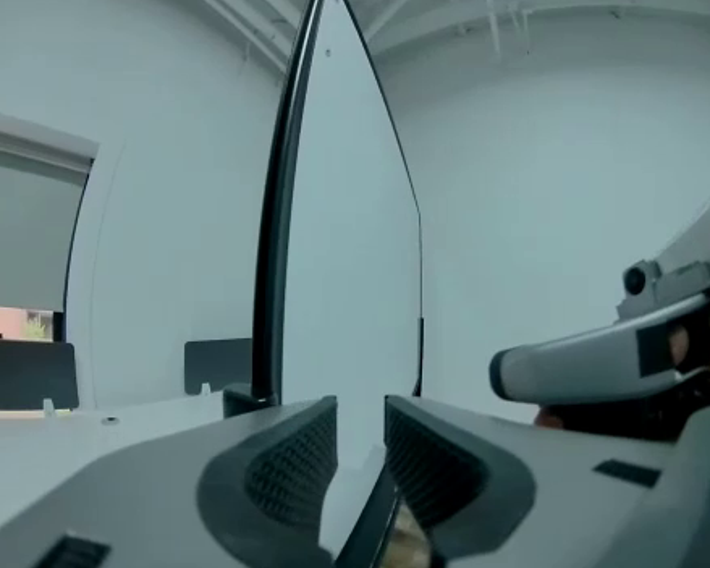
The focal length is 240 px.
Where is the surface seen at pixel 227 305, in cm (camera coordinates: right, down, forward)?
(-65.0, 11.0, 116.3)

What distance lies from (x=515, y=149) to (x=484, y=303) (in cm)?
91.8

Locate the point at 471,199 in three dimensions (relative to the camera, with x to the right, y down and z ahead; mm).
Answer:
(666, -479, 1271)

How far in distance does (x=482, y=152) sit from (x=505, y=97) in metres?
0.466

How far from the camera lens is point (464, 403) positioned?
1176 millimetres

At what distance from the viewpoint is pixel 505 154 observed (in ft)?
3.875

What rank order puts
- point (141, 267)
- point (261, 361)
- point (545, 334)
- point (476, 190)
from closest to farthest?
point (261, 361) < point (141, 267) < point (545, 334) < point (476, 190)

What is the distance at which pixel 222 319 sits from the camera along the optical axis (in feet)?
3.729

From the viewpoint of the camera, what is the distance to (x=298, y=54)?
0.169 metres

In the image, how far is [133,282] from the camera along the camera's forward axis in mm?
787

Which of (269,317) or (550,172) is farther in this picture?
(550,172)

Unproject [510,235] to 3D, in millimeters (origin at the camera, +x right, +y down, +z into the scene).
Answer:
(823, -254, 1152)

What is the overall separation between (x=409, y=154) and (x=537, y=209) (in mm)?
868

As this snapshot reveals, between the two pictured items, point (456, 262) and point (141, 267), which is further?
point (456, 262)

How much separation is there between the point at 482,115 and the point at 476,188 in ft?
1.760

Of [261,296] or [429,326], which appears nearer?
[261,296]

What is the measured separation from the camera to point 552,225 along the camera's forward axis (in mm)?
1043

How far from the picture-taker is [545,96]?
1049 mm

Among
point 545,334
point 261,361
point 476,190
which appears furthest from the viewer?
point 476,190

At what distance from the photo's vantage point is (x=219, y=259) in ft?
3.673

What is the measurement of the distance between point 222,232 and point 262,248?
3.841ft

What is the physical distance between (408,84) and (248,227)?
1611 mm

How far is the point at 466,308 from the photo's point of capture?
48.67 inches
